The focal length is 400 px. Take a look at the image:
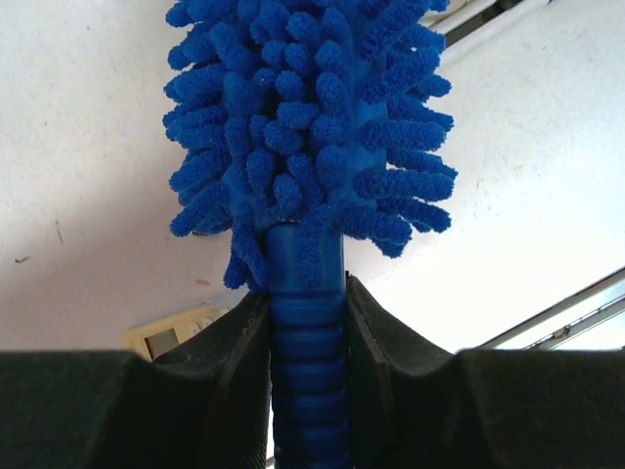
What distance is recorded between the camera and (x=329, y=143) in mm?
107

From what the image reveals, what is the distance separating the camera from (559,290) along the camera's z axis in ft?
0.86

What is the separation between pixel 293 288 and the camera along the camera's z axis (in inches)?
4.56

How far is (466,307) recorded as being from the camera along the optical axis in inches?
10.56

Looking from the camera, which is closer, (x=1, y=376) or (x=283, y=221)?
(x=1, y=376)

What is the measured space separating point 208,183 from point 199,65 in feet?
0.12

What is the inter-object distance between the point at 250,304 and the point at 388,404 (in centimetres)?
6.0

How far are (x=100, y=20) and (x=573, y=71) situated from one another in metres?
0.34

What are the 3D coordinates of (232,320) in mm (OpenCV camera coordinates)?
(-20, 22, 99)

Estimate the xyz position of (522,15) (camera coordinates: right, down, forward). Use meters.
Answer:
(0.142, -0.148, 0.264)

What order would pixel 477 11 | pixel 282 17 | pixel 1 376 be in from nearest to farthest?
pixel 1 376, pixel 282 17, pixel 477 11

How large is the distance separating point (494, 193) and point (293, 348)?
210mm

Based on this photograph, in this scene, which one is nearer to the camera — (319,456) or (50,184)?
(319,456)

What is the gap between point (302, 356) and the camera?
114 millimetres

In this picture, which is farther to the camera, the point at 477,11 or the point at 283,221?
the point at 477,11

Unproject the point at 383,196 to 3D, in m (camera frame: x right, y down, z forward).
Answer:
(0.020, -0.011, 0.112)

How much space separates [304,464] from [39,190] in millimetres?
287

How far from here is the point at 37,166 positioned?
11.53 inches

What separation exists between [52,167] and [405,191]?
288mm

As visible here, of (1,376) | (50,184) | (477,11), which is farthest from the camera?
(50,184)

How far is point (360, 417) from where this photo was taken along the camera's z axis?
0.300ft

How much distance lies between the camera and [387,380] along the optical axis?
0.202 ft

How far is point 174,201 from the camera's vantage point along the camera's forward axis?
11.21 inches
